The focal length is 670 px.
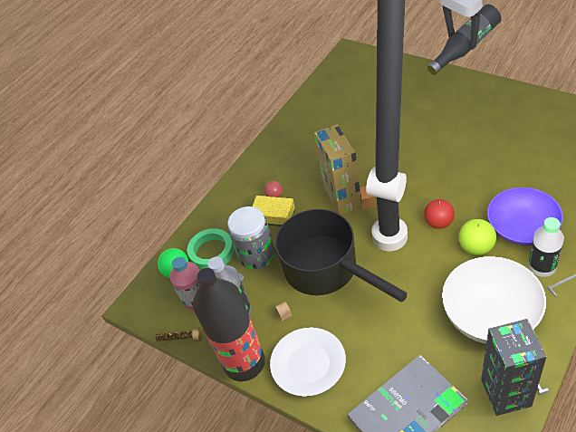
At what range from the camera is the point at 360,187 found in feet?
5.179

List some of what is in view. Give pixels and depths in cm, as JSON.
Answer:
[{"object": "bolt", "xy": [191, 334], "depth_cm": 140.8}, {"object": "book", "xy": [407, 410], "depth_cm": 122.2}, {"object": "bowl", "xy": [522, 214], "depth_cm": 149.3}, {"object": "sponge", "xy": [274, 208], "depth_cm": 158.0}]

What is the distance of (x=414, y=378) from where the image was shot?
4.141 ft

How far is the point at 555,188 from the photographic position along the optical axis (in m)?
1.530

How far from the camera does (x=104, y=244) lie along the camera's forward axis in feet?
8.151

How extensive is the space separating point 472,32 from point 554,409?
41.25 inches

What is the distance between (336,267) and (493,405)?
40.9 centimetres

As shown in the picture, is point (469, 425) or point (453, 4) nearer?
point (469, 425)

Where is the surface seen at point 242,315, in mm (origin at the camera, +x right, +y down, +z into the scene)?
(-83, 180, 1201)

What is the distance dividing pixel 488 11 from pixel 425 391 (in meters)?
0.990

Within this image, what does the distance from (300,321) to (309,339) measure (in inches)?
2.12

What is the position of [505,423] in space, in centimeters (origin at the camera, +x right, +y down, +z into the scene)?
(39.9, 38.0, 119.5)

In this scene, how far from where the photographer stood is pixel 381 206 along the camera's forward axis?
1.402 m

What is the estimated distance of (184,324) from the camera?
1.452 metres

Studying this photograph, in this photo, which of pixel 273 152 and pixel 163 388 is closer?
pixel 273 152

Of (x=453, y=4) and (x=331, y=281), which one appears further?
(x=453, y=4)

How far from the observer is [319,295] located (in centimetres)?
144.4

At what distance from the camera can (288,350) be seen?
53.51 inches
